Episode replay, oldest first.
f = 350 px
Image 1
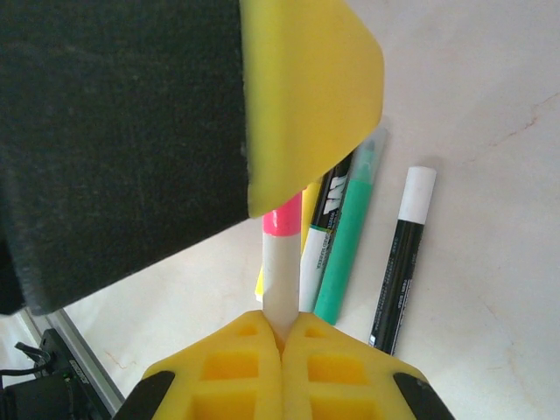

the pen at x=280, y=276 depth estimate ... 0.080 m.
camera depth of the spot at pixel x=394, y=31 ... 0.222 m.
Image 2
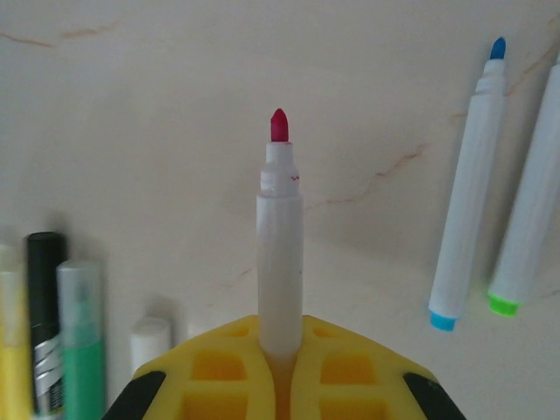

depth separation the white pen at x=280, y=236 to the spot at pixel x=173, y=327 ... 0.081 m.
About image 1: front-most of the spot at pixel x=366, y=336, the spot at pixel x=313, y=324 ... The spot at pixel x=313, y=324.
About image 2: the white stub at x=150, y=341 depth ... 0.134 m.
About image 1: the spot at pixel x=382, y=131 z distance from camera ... 0.216 m.
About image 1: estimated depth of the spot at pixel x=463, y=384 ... 0.178 m.
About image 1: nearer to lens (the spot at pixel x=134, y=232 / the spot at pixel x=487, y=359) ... The spot at pixel x=134, y=232.
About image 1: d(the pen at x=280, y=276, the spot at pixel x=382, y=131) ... 0.163 m.
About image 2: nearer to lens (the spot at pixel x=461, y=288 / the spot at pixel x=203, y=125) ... The spot at pixel x=461, y=288.
